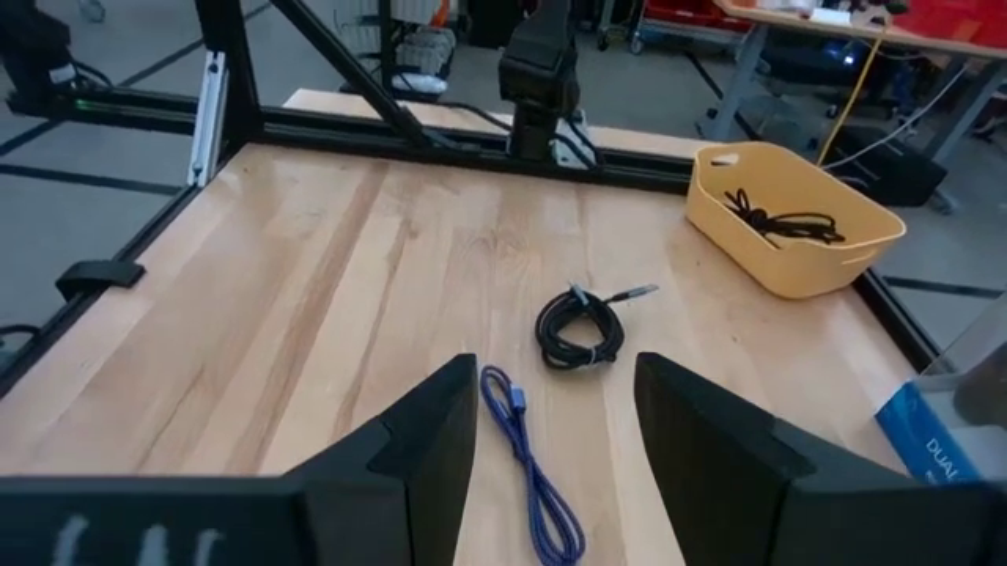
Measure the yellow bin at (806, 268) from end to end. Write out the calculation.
Real size ≈ 20.0 cm
Edges: (694, 167), (863, 271)
Size in the image = √((863 − 694)² + (271 − 167)²) = 198 px
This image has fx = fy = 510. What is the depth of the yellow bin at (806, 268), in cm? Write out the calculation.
Depth = focal length × real size ÷ size in the image = 510 × 20.0 ÷ 198 = 51.5 cm
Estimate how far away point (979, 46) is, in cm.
206.5
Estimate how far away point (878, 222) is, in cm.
50.5
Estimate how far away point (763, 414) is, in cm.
7.5
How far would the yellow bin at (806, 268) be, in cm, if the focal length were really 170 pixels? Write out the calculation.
Depth = focal length × real size ÷ size in the image = 170 × 20.0 ÷ 198 = 17.2 cm
